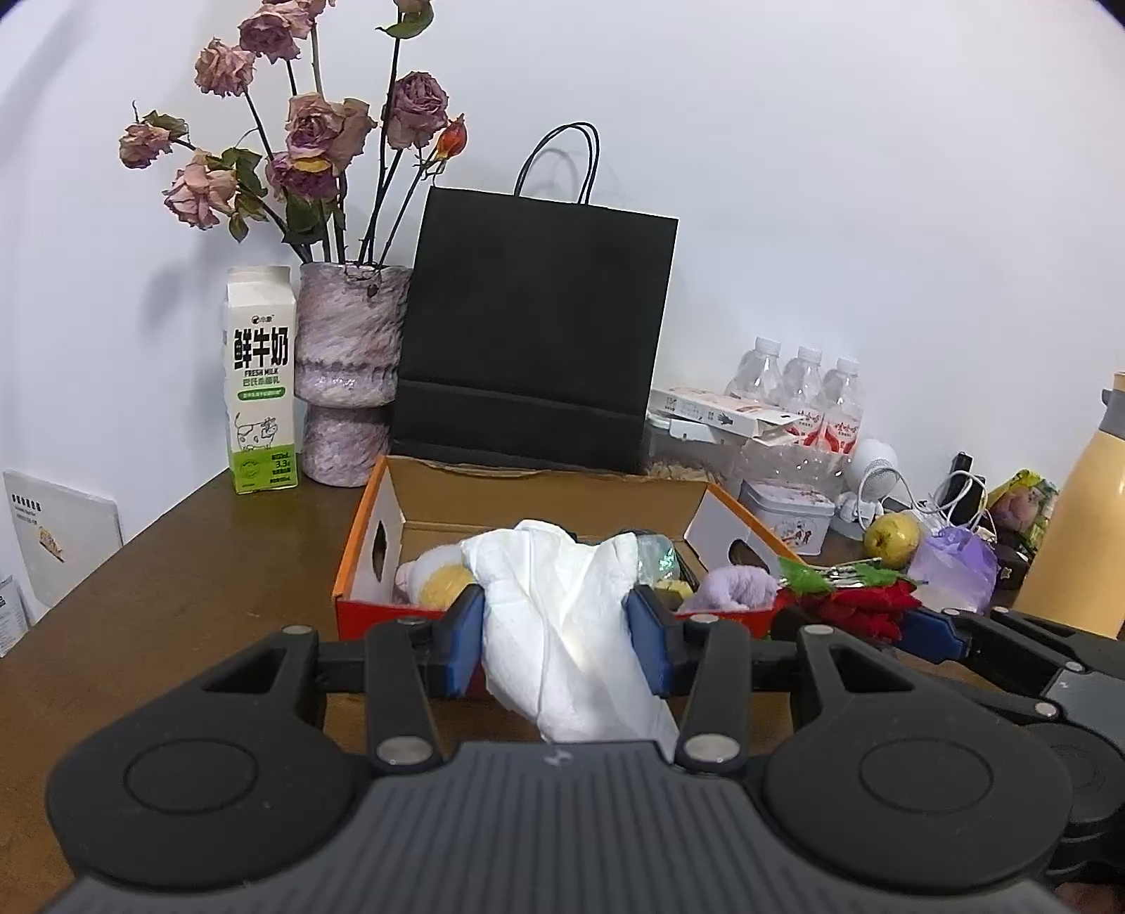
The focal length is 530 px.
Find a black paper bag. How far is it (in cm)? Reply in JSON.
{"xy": [535, 345], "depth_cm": 50.5}
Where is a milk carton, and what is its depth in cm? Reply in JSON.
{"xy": [261, 380], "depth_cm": 46.1}
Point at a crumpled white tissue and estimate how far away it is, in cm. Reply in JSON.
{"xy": [563, 633], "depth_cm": 13.3}
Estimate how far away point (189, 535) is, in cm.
39.1
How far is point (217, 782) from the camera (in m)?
0.045
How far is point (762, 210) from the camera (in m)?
0.559
